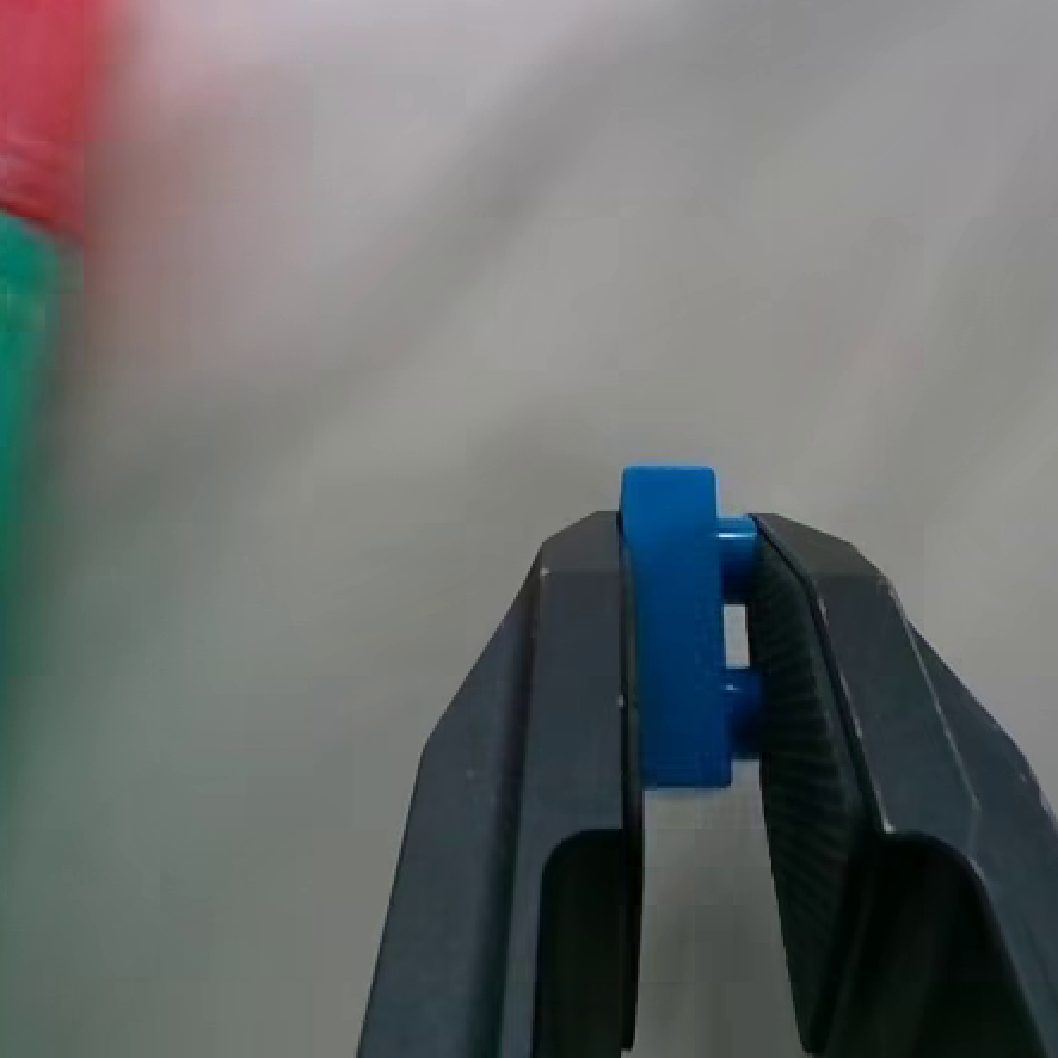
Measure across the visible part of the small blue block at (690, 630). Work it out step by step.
True size ~ 3.1 cm
Opposite edges: (688, 465), (693, 788)
Size in pixels = sqrt((693 - 688)**2 + (788 - 465)**2) = 323 px
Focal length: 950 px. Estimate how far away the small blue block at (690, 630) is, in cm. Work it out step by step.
Distance from the camera = focal length * true size / size in pixels = 950 * 3.1 / 323 = 9.1 cm
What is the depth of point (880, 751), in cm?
6.3
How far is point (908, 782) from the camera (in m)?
0.061
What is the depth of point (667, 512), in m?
0.093
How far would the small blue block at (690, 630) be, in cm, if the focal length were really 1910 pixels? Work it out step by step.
Distance from the camera = focal length * true size / size in pixels = 1910 * 3.1 / 323 = 18.3 cm
